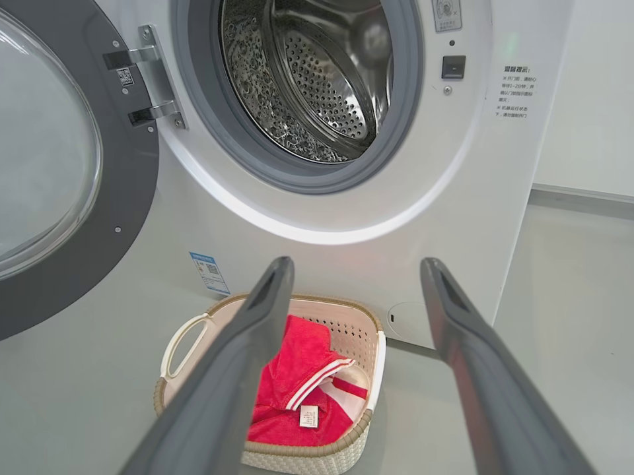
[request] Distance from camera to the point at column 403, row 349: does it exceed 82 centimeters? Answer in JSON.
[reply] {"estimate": false}
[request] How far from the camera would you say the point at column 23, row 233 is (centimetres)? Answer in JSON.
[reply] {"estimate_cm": 37.2}
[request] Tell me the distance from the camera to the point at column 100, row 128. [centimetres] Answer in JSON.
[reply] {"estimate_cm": 41.0}
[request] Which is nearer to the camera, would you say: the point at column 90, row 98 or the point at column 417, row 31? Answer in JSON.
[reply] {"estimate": "point at column 417, row 31"}
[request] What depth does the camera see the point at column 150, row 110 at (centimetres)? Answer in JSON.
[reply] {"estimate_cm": 46.6}
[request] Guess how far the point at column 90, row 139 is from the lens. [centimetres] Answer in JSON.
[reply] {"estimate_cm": 40.7}
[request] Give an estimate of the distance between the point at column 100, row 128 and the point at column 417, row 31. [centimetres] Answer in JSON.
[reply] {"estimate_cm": 37.0}
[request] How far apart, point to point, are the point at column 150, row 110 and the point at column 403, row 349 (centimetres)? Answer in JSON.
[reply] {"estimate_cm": 53.9}
